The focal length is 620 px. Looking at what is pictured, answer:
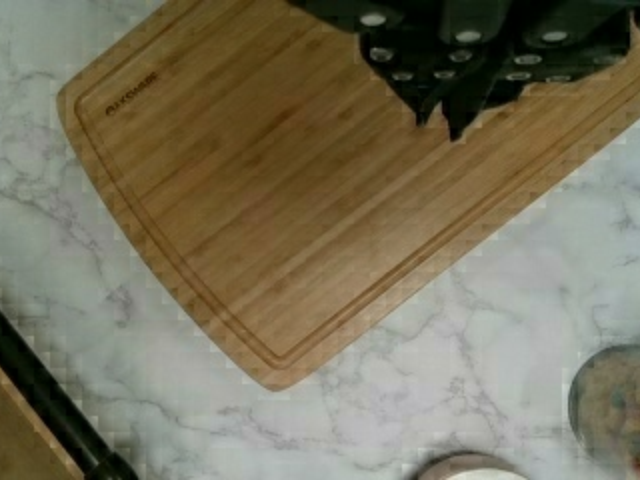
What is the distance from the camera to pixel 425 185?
0.463m

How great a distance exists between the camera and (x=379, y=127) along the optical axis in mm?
466

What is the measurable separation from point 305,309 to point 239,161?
0.123m

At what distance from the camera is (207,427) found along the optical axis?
1.590ft

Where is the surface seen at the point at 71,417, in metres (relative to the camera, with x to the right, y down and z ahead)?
(-0.164, 0.117, 0.410)

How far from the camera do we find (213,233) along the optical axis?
0.469 metres

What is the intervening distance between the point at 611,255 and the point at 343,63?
9.89 inches

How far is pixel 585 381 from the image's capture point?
1.495 ft

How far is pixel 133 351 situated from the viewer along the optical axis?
490mm

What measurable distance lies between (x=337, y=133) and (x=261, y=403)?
0.713ft

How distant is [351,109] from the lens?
1.532ft

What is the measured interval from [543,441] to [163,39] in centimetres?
42.6

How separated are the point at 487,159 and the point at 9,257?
1.258 feet

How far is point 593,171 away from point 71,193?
411 mm

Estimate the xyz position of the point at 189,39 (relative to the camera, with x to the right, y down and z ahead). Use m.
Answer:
(-0.102, -0.156, 0.479)

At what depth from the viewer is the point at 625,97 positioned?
459 mm

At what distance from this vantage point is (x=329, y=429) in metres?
0.481

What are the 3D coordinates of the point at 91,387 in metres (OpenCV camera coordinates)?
(-0.180, 0.116, 0.490)
